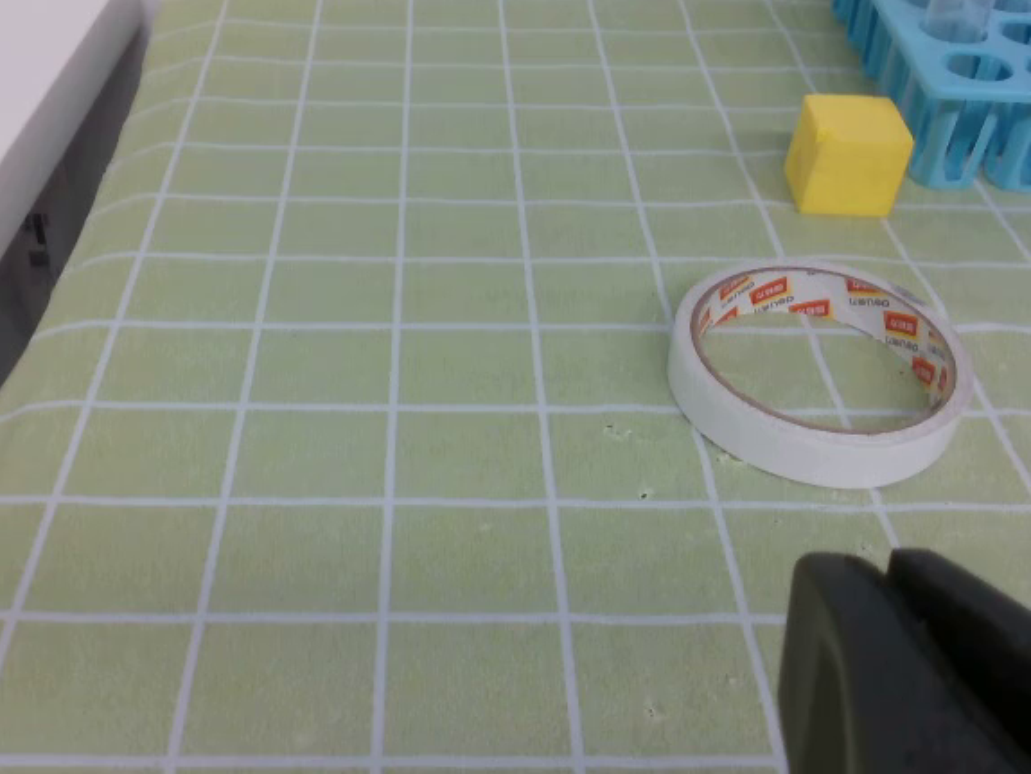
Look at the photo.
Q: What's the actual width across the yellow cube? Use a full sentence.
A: The width of the yellow cube is 49 mm.
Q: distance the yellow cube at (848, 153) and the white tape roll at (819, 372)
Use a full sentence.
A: As the crow flies, the yellow cube to the white tape roll is 109 mm.
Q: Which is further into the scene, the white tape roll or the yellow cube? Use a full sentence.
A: Between the white tape roll and the yellow cube, the one lying at greater depth is the yellow cube.
